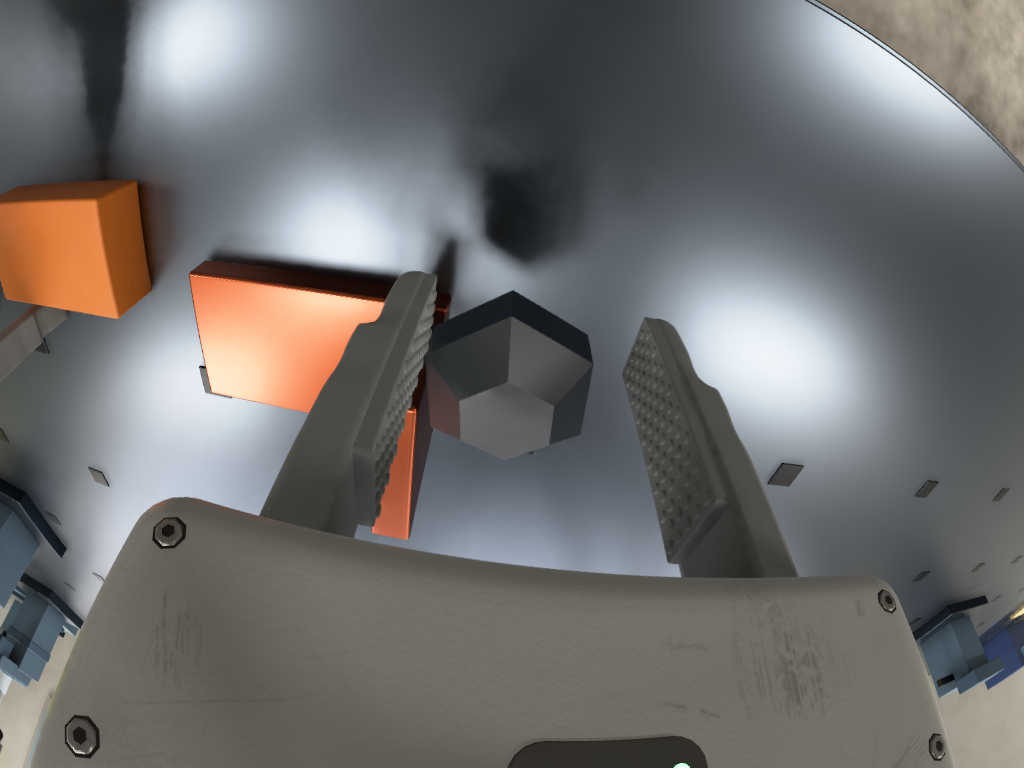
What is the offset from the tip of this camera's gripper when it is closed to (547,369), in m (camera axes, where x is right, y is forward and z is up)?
(0.002, -0.016, -0.018)

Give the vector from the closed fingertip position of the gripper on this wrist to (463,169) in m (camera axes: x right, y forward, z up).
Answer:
(-0.028, 0.044, 0.071)

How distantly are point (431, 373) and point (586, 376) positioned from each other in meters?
0.04

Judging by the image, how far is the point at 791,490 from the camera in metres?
0.31

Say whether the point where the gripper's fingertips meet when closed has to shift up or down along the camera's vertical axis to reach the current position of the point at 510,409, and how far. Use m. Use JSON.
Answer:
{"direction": "down", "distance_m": 0.029}

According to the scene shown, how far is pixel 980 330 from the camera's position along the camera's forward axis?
217 mm

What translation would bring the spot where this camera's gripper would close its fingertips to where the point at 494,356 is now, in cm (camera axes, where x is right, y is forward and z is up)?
(-1.2, -1.8, -1.4)

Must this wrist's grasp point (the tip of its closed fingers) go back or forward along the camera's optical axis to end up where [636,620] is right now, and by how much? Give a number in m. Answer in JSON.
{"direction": "back", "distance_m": 0.100}

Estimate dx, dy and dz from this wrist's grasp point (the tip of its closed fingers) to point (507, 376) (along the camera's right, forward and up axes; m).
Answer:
(-0.008, -0.020, -0.020)

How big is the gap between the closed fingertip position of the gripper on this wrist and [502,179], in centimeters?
8.2

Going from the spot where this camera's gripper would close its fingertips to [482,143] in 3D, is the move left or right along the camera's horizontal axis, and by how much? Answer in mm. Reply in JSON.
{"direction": "left", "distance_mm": 20}

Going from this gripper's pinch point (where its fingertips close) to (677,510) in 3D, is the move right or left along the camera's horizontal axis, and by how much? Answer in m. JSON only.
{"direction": "right", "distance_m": 0.027}

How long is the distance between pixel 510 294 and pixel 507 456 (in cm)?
4.8

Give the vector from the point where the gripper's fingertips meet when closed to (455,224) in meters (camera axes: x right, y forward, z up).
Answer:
(-0.033, 0.059, 0.050)

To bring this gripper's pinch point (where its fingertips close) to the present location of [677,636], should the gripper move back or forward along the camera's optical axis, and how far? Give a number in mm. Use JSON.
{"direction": "back", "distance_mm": 101}

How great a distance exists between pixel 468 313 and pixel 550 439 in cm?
4.5

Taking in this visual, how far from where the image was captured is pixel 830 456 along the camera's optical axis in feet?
0.94

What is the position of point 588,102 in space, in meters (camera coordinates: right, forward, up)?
(0.032, 0.169, 0.116)

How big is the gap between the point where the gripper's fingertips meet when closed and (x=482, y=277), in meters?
0.08

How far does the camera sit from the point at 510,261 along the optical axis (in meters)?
0.21
